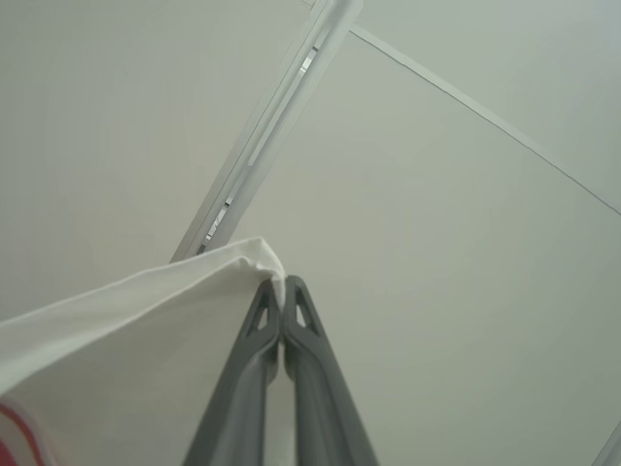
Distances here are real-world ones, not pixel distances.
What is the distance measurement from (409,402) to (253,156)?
557 millimetres

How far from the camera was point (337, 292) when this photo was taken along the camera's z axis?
1.997 feet

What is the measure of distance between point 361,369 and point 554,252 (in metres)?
0.44

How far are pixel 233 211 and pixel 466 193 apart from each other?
1.447ft

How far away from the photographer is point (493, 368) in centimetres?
63.3

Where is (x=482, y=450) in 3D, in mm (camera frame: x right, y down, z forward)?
(342, 430, 624)

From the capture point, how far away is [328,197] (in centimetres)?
61.2

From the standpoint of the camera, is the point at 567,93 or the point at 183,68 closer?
the point at 183,68

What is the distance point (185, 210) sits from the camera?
57.8cm

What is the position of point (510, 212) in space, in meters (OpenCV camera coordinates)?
(0.378, -0.037, 0.646)

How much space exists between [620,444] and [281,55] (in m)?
1.04

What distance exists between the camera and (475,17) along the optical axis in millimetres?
636

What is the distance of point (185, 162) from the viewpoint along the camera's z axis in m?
0.58

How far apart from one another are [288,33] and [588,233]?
0.69 m

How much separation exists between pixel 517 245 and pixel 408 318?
25.1cm

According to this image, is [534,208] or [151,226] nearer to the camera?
[151,226]

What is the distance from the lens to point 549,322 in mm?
648

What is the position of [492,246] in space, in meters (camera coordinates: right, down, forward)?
(0.345, 0.027, 0.642)

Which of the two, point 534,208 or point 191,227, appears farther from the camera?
point 534,208

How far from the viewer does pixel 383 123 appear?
0.63 metres

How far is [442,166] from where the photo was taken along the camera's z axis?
2.086 ft
